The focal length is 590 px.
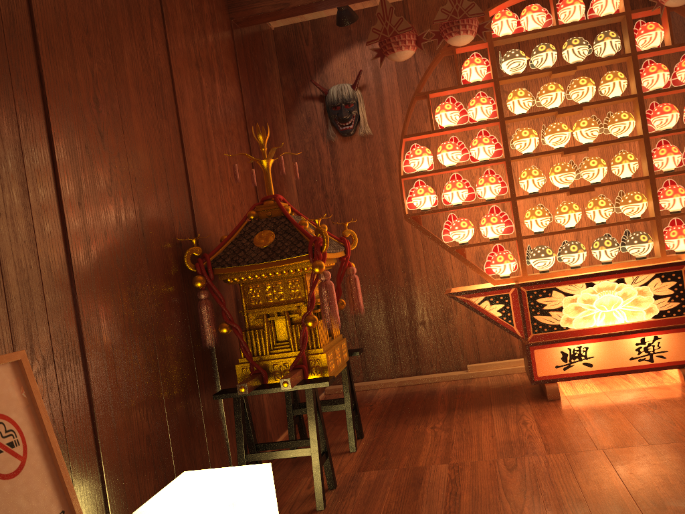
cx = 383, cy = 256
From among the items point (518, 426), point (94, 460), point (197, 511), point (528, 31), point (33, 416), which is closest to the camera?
point (33, 416)

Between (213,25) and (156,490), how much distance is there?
7.28 ft

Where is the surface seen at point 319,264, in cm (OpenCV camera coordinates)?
(-24, 3, 222)

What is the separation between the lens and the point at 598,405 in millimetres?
2878

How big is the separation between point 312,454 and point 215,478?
526 mm

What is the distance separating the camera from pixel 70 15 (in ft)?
6.09

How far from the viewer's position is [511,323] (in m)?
3.16

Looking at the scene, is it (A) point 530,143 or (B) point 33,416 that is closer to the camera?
(B) point 33,416

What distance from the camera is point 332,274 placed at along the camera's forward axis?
4.06 meters

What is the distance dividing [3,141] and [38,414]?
2.28 ft

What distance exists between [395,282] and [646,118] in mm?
1817

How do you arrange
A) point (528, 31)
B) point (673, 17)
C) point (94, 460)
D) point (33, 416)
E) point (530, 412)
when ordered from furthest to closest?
point (673, 17)
point (528, 31)
point (530, 412)
point (94, 460)
point (33, 416)

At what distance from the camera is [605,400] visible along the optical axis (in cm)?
294

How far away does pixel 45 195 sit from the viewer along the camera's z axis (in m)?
1.63

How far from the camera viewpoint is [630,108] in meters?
3.75

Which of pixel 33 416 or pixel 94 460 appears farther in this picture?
pixel 94 460

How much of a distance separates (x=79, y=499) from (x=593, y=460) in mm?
1726

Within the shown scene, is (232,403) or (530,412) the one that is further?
(530,412)

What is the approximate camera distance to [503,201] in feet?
10.7

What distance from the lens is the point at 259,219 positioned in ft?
8.22

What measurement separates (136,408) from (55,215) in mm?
660

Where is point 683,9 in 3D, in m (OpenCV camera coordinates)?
(1.59, -1.31, 3.13)

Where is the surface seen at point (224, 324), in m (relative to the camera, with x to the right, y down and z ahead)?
(-0.63, 0.27, 2.33)
